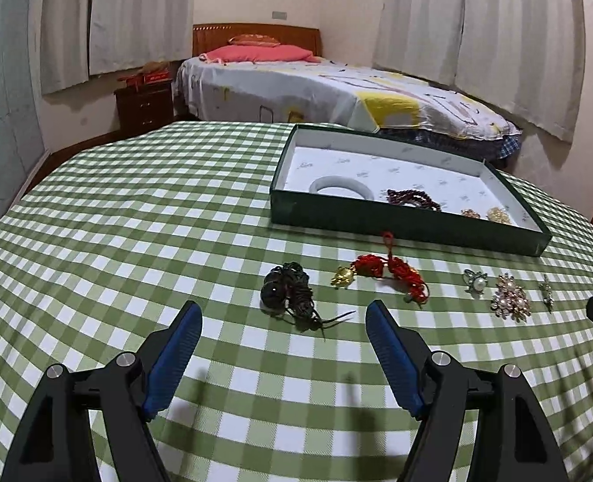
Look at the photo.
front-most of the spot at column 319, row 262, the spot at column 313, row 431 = The spot at column 313, row 431
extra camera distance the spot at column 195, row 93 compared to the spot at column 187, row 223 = 1264 mm
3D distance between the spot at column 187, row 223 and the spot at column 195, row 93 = 1679 mm
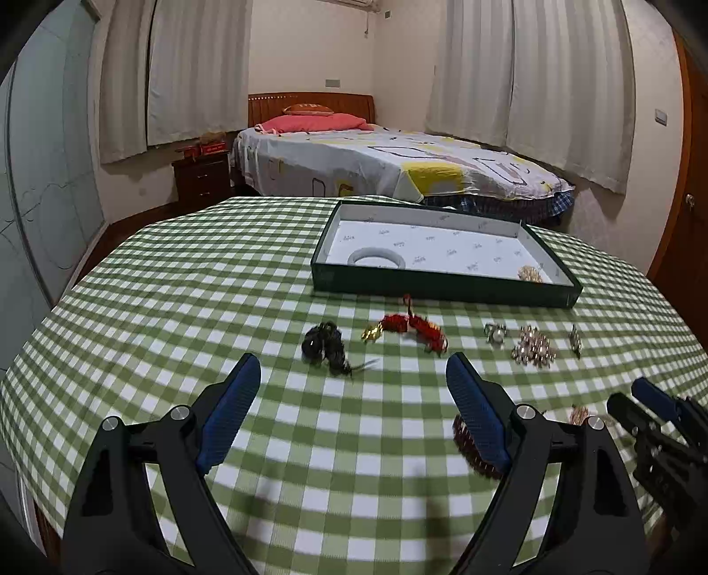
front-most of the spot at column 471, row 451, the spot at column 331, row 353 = The spot at column 471, row 451
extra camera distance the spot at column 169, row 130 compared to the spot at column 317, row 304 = 1269 mm
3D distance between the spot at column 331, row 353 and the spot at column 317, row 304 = 73 mm
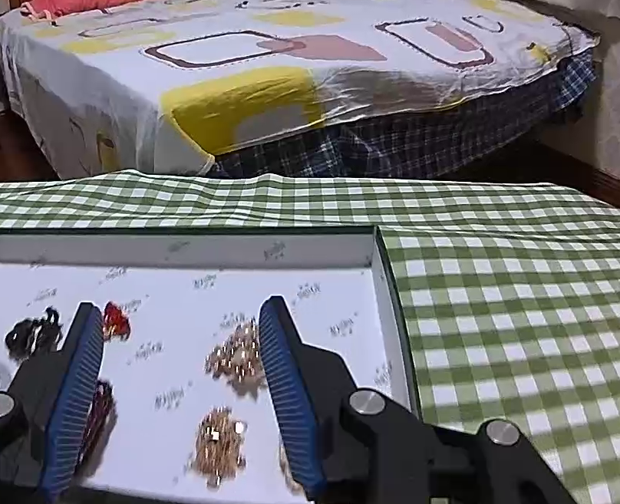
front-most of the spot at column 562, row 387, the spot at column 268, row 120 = The spot at column 562, row 387
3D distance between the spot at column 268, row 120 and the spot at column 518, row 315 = 382 mm
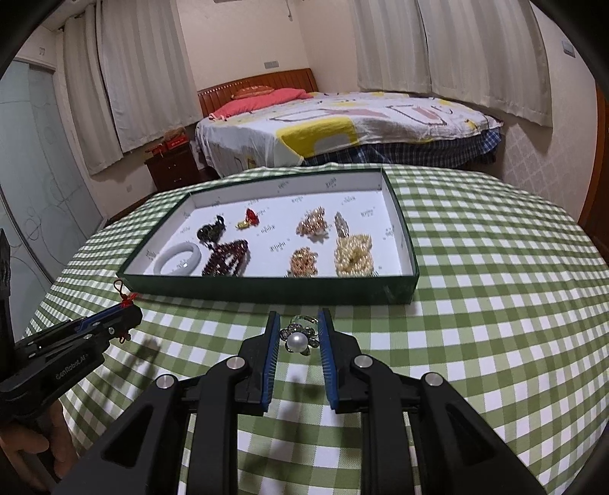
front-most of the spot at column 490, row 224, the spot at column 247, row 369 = The spot at column 247, row 369
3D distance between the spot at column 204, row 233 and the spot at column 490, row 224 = 376 mm
